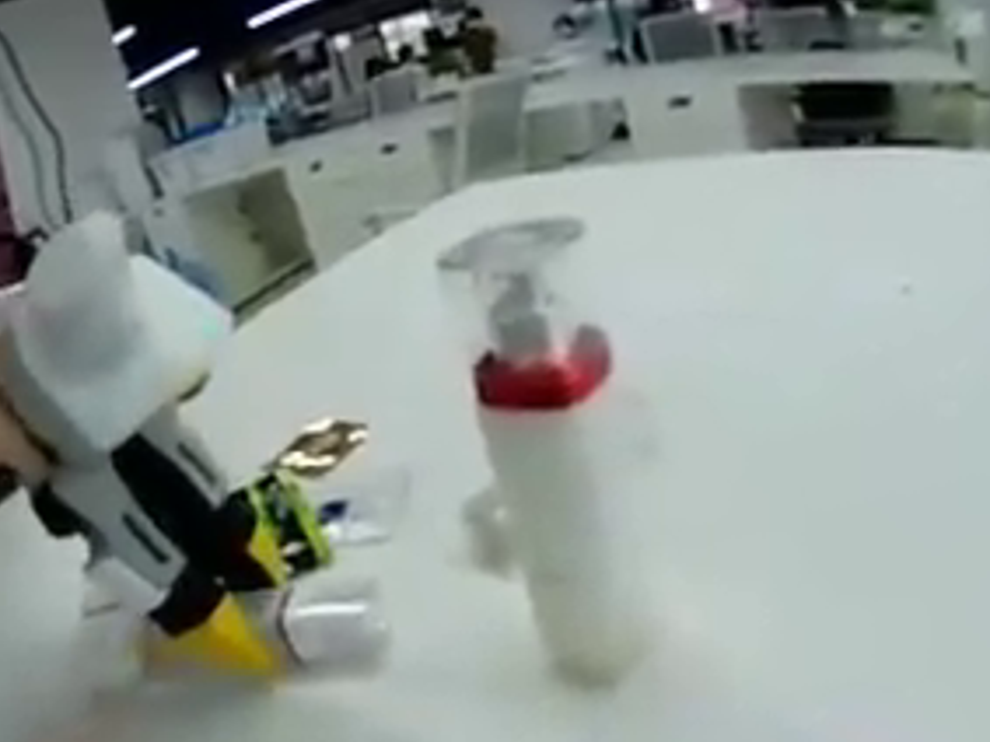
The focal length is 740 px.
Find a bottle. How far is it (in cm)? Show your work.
Position in the image: (543, 358)
Edge pixels: (496, 469), (612, 441)
Apparent size = sqrt((612 - 496)^2 + (469 - 441)^2) = 119 px
Physical size ≈ 3.8 cm
Depth = focal length * physical size / apparent size = 740 * 3.8 / 119 = 23.6 cm
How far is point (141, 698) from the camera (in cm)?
33.3
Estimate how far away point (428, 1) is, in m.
4.77
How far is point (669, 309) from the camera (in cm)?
54.6
